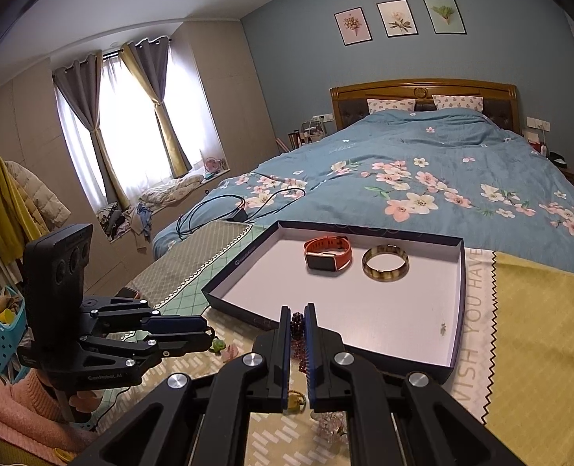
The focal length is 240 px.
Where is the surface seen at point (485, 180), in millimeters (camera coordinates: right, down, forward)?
(699, -207, 632)

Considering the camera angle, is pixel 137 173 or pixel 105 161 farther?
pixel 137 173

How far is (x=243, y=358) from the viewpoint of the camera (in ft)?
0.249

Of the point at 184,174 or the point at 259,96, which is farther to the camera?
the point at 259,96

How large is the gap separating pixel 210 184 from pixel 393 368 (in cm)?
246.0

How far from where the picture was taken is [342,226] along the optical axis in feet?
1.149

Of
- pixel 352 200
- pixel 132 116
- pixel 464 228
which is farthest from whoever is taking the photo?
pixel 132 116

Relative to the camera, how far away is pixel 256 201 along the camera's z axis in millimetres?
915

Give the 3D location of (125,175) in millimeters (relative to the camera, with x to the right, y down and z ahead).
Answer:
(-1616, -612, 1984)

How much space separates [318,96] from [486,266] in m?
2.574

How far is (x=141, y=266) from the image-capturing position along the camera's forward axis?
1.886 meters

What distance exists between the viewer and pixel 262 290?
316 mm

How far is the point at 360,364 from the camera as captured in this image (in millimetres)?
71

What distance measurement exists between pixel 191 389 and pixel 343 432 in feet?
0.478

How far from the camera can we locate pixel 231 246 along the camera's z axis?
448 millimetres

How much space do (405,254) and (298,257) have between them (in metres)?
0.155

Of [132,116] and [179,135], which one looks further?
[179,135]

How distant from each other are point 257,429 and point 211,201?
38.79 inches

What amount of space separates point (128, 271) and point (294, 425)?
217.0cm

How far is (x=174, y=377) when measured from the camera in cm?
6.3

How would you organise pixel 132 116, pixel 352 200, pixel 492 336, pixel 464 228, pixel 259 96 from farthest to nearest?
pixel 259 96, pixel 132 116, pixel 352 200, pixel 464 228, pixel 492 336

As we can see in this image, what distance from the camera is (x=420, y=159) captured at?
0.800 metres

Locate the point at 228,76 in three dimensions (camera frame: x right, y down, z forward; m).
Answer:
(-0.664, -1.790, 2.261)
